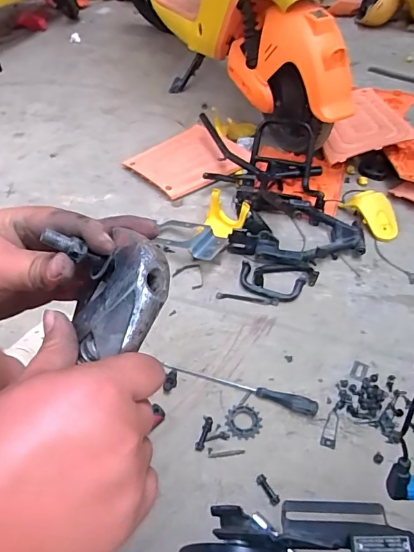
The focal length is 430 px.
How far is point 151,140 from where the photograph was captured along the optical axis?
145.3 centimetres

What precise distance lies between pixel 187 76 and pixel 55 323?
5.349 feet

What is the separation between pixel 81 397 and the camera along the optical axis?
0.194 metres

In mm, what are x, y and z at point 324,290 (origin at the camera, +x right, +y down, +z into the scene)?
(276, 34, 1020)

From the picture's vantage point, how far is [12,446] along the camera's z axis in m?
0.180

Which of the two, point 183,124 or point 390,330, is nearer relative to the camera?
point 390,330

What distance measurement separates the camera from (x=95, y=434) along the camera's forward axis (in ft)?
0.623

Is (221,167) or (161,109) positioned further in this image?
(161,109)

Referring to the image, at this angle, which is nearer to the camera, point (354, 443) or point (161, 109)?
point (354, 443)

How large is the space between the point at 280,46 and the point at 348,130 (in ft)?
1.112

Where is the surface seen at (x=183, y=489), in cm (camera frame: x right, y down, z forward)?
(-3.8, 34.8, 70.2)

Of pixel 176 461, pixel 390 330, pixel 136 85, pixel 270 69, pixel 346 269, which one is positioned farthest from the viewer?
pixel 136 85

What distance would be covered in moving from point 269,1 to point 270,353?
91.9 cm

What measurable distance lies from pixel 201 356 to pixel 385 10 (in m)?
2.235

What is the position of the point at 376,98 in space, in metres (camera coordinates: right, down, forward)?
(0.546, -0.572, 1.417)

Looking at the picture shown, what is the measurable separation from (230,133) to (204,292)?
2.285ft

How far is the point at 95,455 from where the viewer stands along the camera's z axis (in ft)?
0.616

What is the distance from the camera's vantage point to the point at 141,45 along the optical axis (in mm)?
2016

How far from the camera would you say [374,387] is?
0.836 meters

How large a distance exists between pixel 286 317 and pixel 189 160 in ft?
2.077

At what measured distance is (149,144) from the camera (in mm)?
1446

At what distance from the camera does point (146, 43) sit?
2004mm

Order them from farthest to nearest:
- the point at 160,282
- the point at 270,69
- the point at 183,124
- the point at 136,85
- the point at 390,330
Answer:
the point at 136,85 > the point at 183,124 > the point at 270,69 > the point at 390,330 > the point at 160,282
